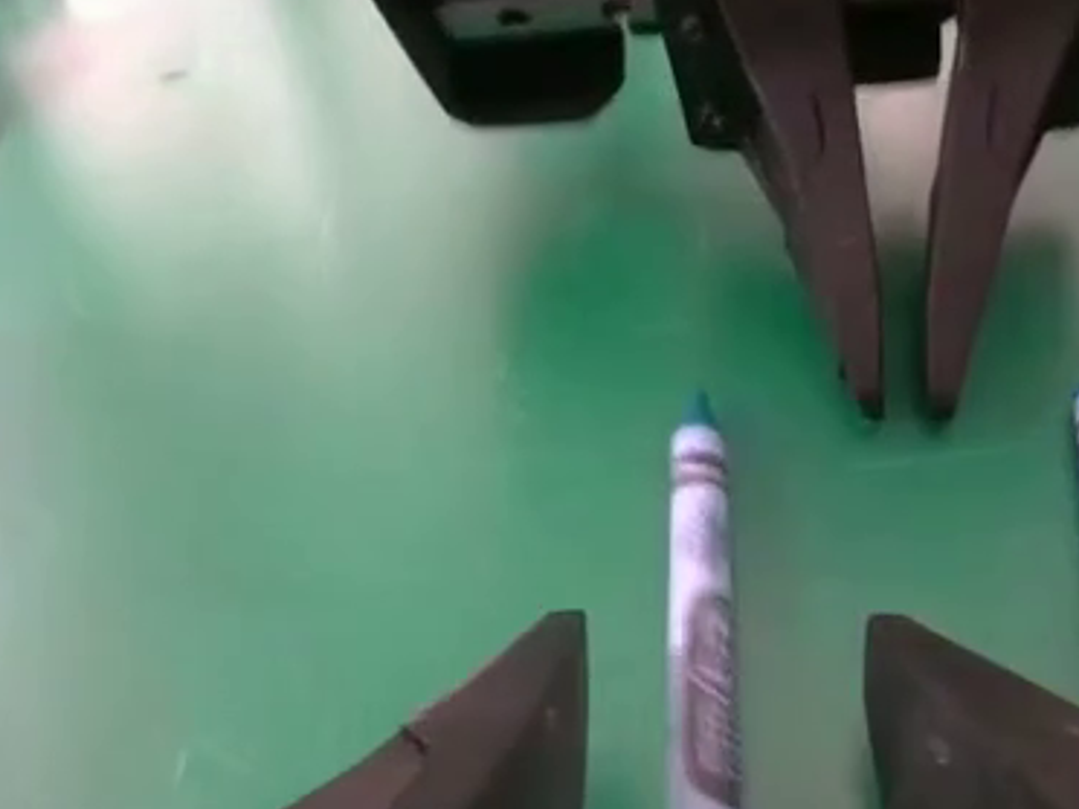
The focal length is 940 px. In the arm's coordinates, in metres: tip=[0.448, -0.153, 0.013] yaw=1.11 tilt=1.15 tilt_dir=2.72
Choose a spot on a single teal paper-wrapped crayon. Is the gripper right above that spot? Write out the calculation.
Single teal paper-wrapped crayon: at (697, 720)
Going straight down, the gripper lands at: (732, 689)
Offset right in the image: about -0.004 m
Offset up in the image: about -0.004 m
Image right, in the arm's axes = (cos(yaw), sin(yaw)) = (cos(1.11), sin(1.11)) = (0.445, 0.896)
Image up, in the arm's axes = (-sin(yaw), cos(yaw)) = (-0.896, 0.445)
Move = offset right * image right + offset up * image up = -0.004 * (0.445, 0.896) + (-0.004) * (-0.896, 0.445) = (0.002, -0.005) m
New position = tip + move = (0.448, -0.153) + (0.002, -0.005) = (0.450, -0.158) m
Length of the move = sqrt(0.002^2 + (-0.005)^2) = 0.005 m
Lined up (within 0.02 m)? 0.005 < 0.02, so yes
